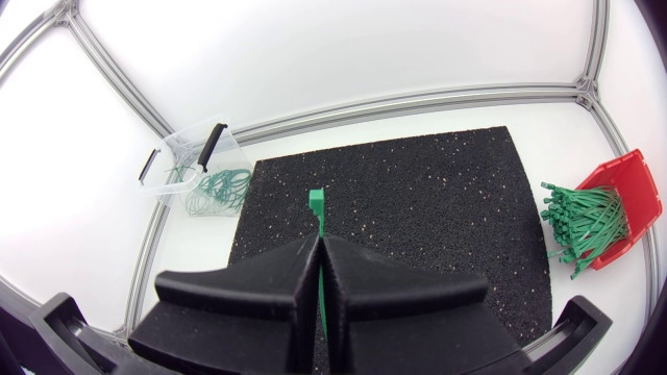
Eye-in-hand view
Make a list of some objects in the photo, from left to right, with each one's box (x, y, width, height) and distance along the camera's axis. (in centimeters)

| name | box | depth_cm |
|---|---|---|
| clear plastic box | [139, 124, 113, 92] | 39.3 |
| black rubber mat | [229, 127, 322, 218] | 35.1 |

